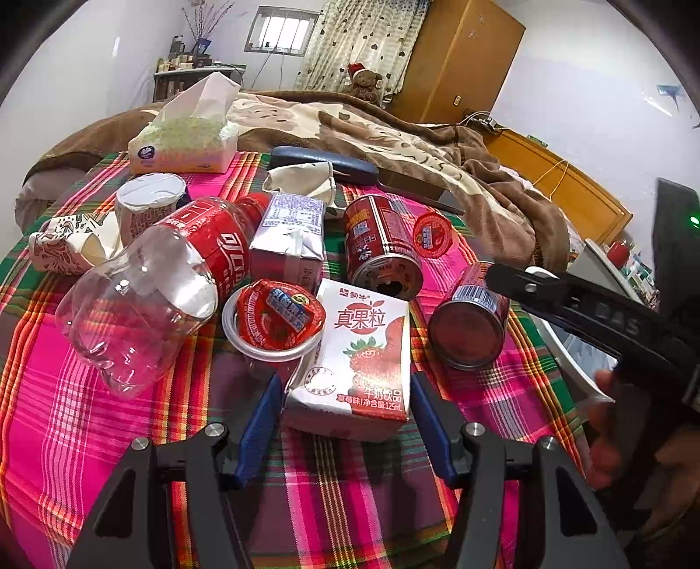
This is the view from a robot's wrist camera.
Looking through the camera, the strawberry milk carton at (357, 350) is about 12 cm away.
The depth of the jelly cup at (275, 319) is 11 cm.
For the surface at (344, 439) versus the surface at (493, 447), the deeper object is the surface at (344, 439).
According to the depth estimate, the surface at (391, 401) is 10 cm from the camera.
